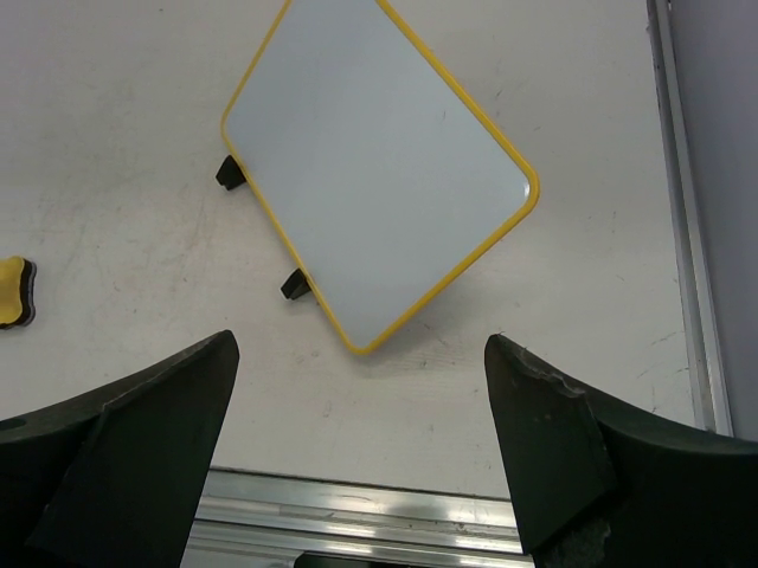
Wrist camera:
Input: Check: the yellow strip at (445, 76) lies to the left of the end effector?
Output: No
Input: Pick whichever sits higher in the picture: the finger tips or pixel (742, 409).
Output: The finger tips
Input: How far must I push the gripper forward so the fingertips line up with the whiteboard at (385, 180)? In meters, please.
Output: Approx. 0.218 m
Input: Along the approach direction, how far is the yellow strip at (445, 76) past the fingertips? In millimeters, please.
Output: Approx. 246 mm
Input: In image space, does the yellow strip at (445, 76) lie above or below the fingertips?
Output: Above
